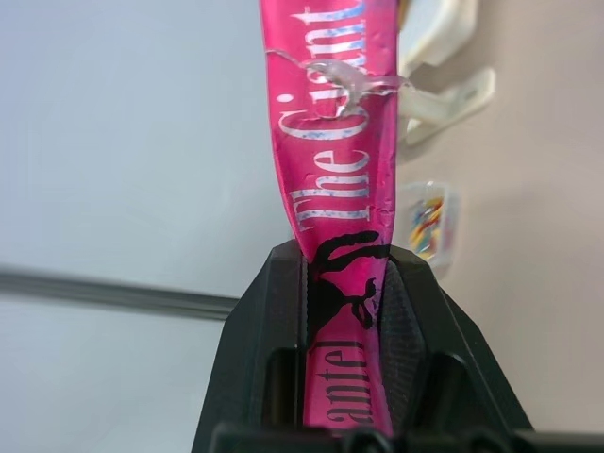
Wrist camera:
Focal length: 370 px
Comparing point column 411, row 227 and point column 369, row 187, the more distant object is point column 411, row 227.
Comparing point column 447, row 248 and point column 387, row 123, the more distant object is point column 447, row 248.
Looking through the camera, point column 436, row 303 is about 2.7 inches away.
